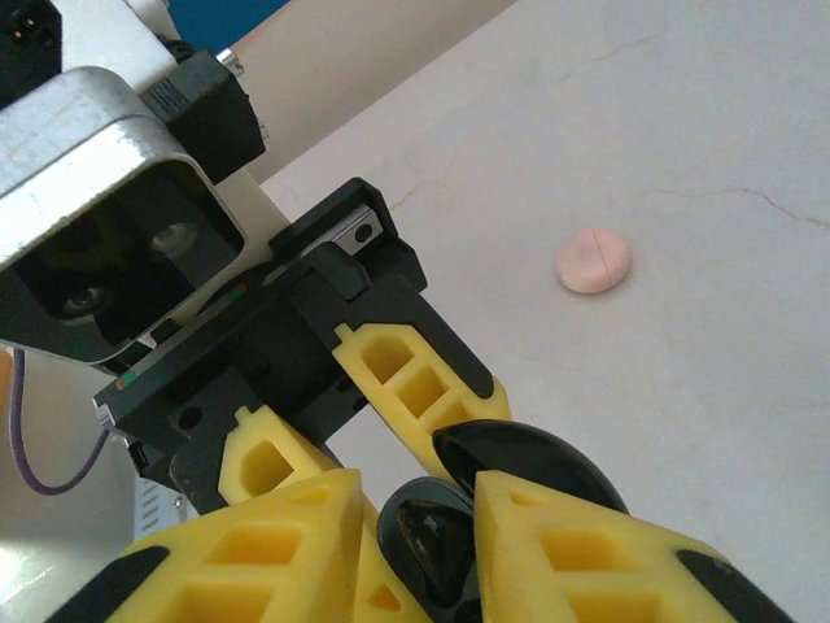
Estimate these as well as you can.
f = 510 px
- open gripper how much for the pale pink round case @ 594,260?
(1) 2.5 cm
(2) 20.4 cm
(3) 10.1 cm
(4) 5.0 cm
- 4
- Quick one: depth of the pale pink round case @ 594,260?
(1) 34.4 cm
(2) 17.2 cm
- 1
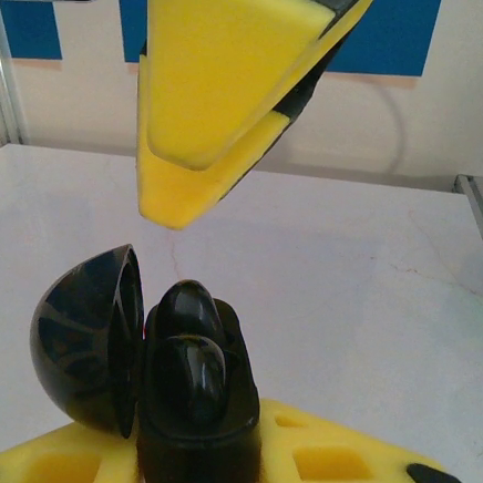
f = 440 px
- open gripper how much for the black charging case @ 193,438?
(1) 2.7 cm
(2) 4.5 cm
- 2
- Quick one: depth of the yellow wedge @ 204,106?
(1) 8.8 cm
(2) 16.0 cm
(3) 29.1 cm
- 1
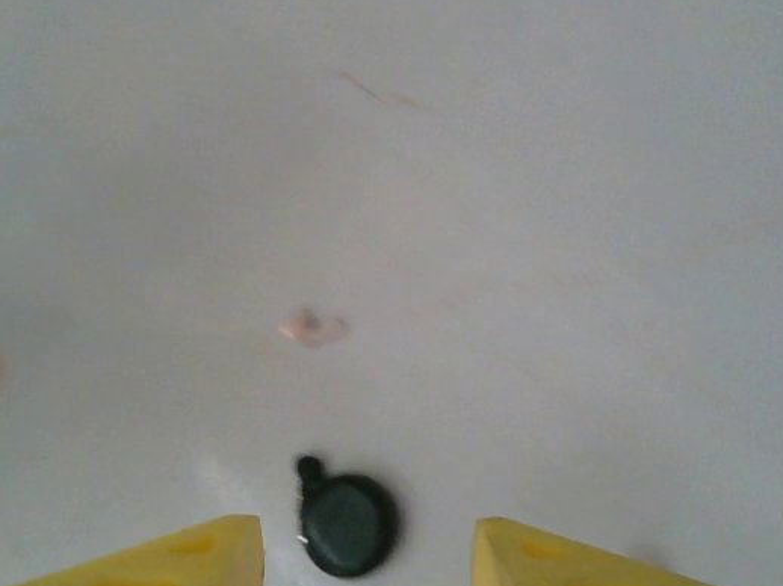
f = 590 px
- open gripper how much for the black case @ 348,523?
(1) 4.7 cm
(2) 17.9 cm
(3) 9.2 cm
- 1
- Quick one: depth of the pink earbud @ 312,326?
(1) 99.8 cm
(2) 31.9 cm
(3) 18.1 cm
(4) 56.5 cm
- 2
